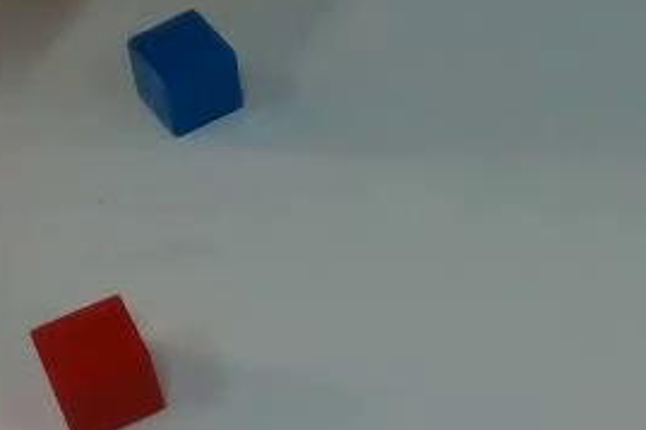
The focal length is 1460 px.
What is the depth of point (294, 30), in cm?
57.0
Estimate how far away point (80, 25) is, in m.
0.57
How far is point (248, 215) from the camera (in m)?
0.51
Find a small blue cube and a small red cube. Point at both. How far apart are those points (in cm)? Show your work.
Small blue cube: pixel (183, 70), depth ≈ 51.6 cm
Small red cube: pixel (97, 363), depth ≈ 43.8 cm
Gap across the image ≈ 9.6 cm
Depth gap = 51.6 - 43.8 = 7.8 cm
Straight-line distance = sqrt(gap across the image^2 + depth gap^2) = sqrt(9.6^2 + 7.8^2) = 12.4 cm
